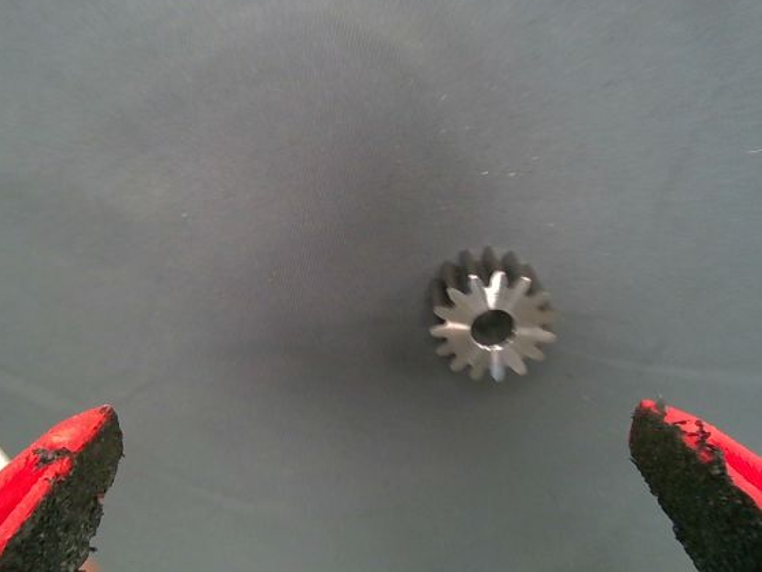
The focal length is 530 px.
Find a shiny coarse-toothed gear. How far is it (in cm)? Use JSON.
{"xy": [492, 307], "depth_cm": 17.5}
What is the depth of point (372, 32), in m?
0.165
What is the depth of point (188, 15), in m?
0.168
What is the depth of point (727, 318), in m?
0.189
